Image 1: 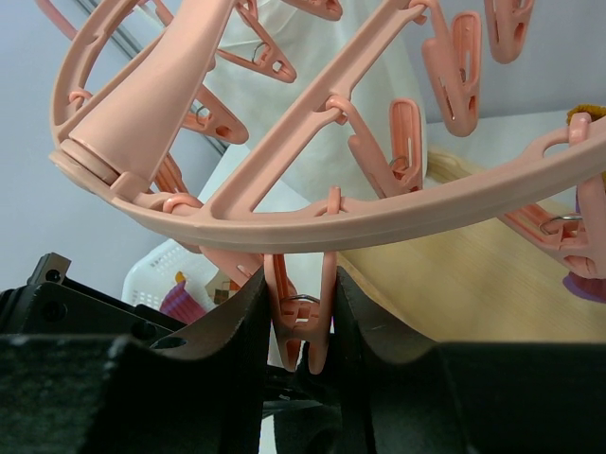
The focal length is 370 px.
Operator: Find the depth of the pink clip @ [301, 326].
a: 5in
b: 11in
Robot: a
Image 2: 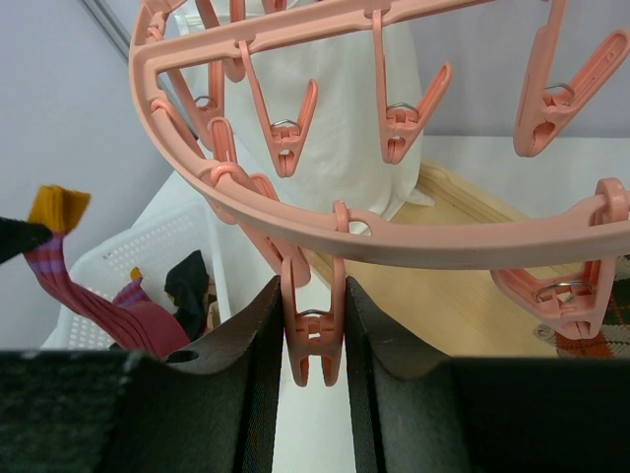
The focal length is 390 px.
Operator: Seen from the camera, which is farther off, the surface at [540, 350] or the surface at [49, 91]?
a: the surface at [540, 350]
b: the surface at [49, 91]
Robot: b
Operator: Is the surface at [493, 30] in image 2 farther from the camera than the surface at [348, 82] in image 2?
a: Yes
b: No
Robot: a
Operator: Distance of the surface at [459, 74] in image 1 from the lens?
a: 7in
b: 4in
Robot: a
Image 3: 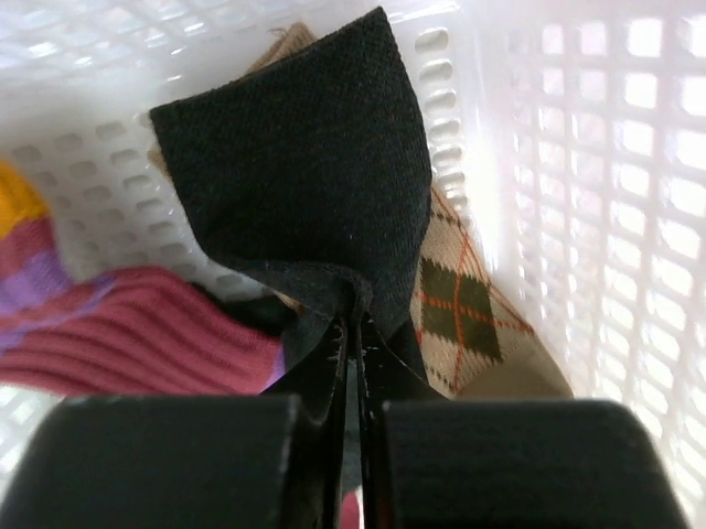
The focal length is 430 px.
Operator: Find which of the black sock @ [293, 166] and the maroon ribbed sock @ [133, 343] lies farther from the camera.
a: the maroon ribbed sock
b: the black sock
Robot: a
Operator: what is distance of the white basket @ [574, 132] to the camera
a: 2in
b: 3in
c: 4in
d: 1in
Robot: c
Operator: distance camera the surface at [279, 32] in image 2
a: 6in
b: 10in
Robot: a
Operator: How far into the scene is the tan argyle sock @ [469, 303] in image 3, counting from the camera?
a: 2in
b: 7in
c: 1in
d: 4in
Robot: b
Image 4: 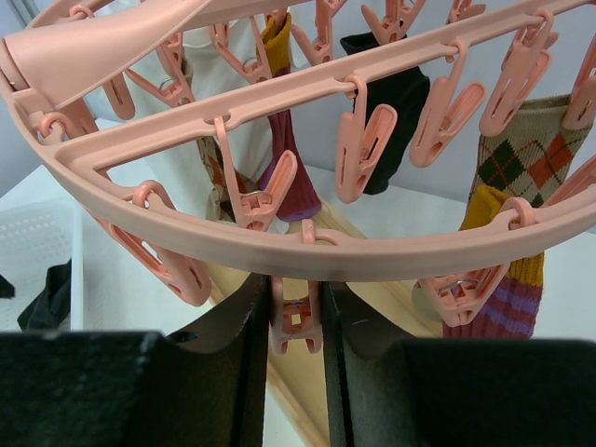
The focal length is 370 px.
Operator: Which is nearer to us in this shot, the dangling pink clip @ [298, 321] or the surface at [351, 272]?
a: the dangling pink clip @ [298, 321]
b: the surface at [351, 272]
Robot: b
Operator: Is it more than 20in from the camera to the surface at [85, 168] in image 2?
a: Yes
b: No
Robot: a
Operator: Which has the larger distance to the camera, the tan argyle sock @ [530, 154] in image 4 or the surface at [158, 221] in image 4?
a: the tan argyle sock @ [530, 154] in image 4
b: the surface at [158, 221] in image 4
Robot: a
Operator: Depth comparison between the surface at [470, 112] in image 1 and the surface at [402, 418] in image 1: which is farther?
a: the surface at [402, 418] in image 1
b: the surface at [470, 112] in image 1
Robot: b
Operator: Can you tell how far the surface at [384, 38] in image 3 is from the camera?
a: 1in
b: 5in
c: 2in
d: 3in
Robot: b
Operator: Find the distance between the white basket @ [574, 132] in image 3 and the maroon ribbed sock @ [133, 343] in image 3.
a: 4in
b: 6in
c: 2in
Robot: b
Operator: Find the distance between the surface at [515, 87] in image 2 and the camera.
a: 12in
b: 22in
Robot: b
